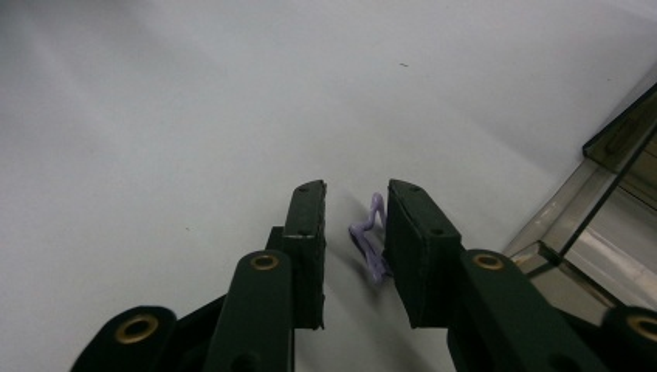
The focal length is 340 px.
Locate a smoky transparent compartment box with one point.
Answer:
[612,202]

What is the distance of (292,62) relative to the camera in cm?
16.2

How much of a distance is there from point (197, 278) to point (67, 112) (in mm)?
96

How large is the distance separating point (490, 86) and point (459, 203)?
0.071m

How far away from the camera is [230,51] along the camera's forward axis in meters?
0.164

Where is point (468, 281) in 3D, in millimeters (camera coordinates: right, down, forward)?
(26, 18, 62)

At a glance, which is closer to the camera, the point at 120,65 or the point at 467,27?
the point at 120,65

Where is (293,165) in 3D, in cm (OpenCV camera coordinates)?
(-1.3, -0.8, 13.0)

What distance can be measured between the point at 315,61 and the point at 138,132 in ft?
0.279

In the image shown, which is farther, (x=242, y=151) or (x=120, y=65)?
(x=120, y=65)

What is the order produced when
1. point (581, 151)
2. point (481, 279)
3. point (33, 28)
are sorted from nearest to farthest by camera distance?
point (481, 279)
point (581, 151)
point (33, 28)

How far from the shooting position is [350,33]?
0.579ft

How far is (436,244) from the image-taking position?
0.069m

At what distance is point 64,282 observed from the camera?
0.102 metres

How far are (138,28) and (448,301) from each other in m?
0.189

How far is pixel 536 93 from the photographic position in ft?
0.520

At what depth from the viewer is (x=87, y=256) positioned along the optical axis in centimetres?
10.7

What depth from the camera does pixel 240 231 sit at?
0.375 feet
